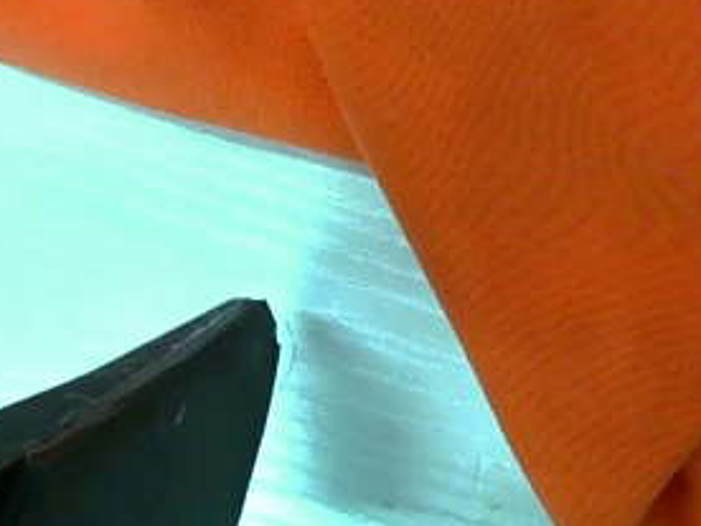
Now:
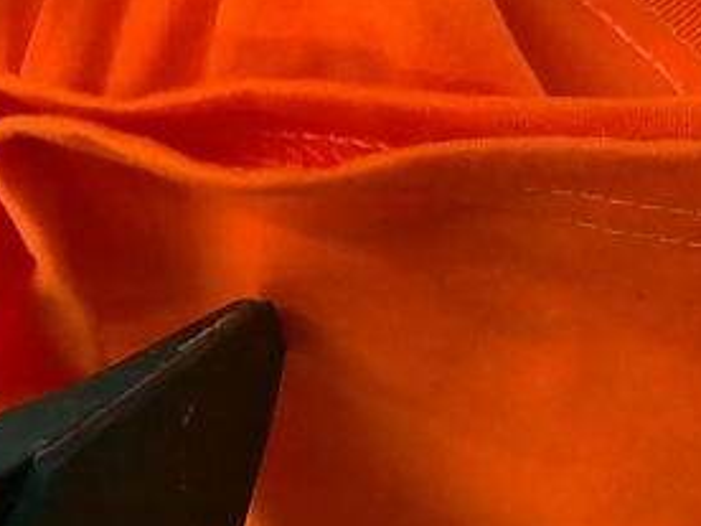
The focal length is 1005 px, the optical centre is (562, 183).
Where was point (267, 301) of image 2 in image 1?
moved
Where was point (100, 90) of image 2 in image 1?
out of view
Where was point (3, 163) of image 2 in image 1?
out of view
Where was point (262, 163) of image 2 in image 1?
out of view
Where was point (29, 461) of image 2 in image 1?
on the gripper
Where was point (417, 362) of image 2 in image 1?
out of view
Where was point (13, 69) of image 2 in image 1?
out of view
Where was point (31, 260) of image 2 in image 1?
out of view
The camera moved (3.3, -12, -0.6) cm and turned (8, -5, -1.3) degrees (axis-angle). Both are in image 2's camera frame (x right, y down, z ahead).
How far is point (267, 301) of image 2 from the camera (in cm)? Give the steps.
Same point in image 1: it moved, so can't triangulate
Estimated depth ≈ 14.0 cm
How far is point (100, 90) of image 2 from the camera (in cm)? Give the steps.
Same point in image 1: out of view, so can't triangulate
Estimated depth ≈ 15.1 cm
